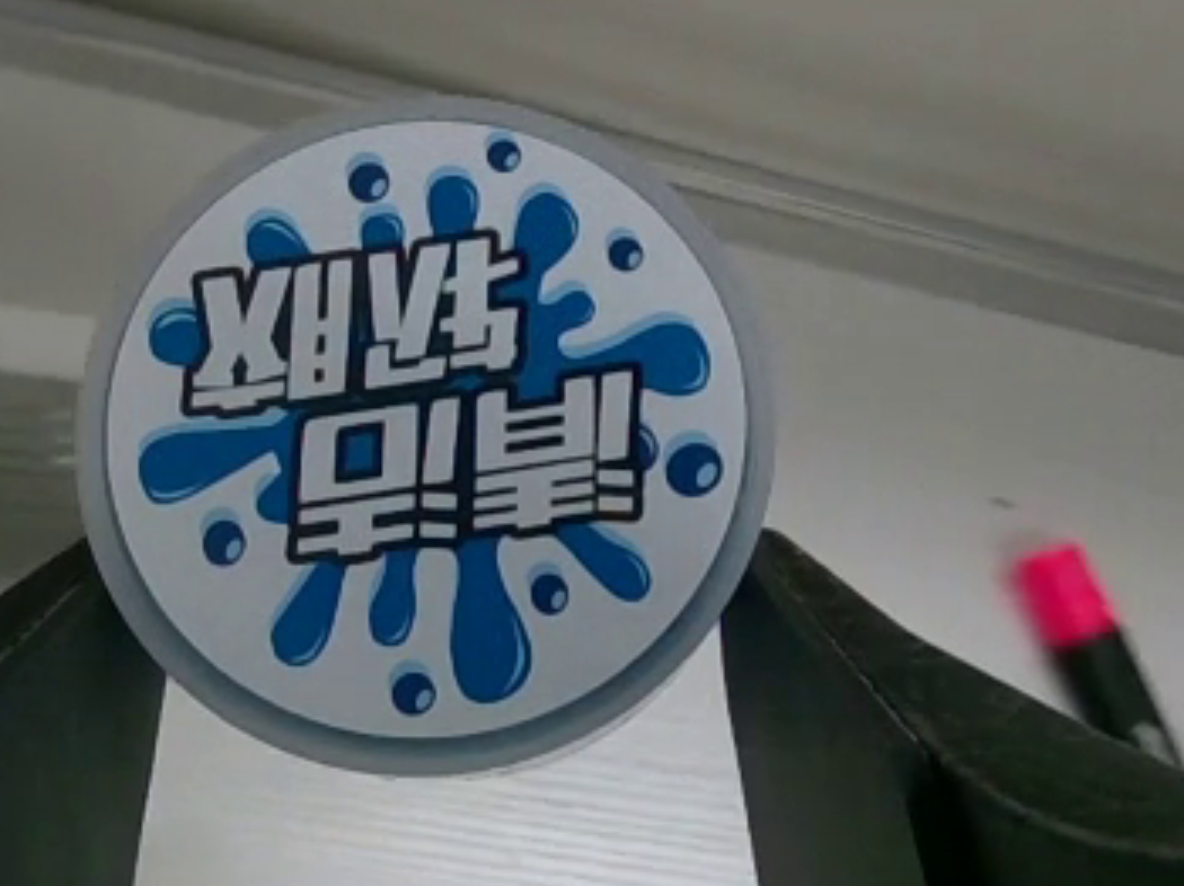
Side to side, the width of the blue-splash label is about six centimetres.
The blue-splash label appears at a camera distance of eleven centimetres.
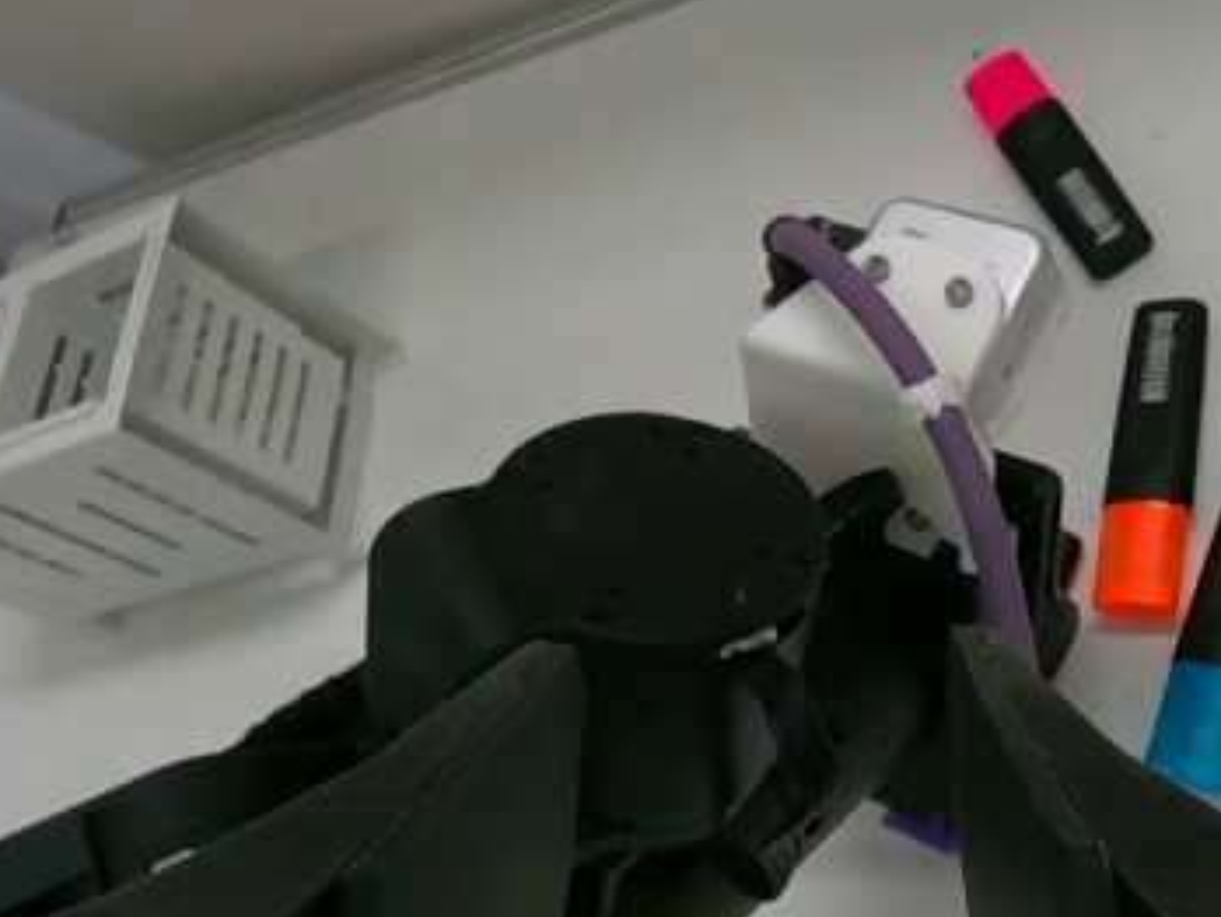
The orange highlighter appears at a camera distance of forty-three centimetres.
